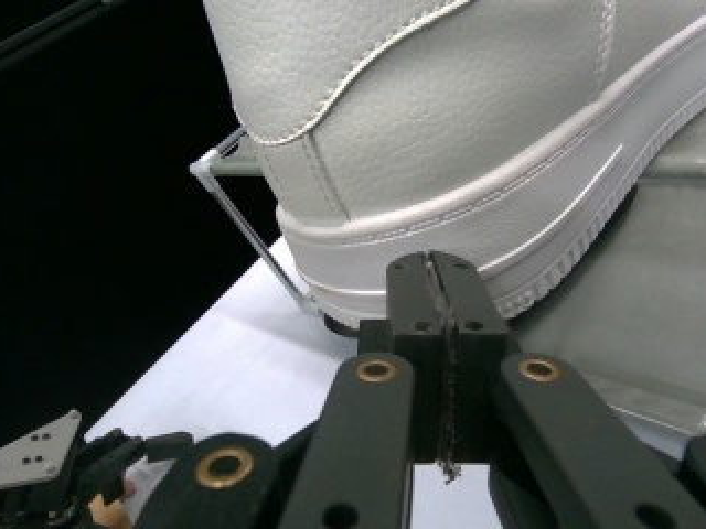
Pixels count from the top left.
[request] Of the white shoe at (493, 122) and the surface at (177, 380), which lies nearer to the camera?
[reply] The white shoe at (493, 122).
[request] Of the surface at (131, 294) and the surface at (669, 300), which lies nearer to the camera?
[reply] The surface at (669, 300).
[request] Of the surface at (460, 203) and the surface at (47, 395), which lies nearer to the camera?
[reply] The surface at (460, 203).
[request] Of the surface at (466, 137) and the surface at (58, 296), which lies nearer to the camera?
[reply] The surface at (466, 137).
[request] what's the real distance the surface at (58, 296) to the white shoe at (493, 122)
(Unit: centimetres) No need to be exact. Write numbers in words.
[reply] One hundred twenty-one centimetres.
